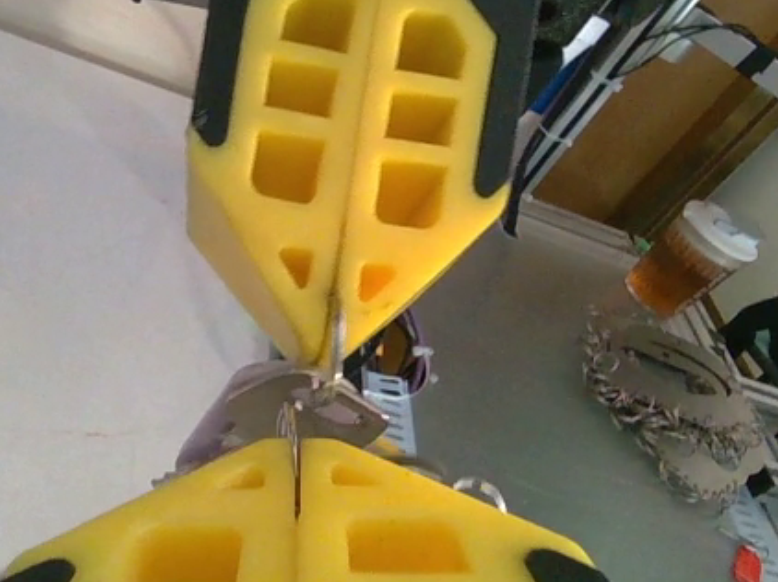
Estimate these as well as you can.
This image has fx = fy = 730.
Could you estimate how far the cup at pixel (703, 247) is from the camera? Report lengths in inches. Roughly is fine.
31 in or so.
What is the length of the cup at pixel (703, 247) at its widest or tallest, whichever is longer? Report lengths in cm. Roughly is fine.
Around 14 cm long.
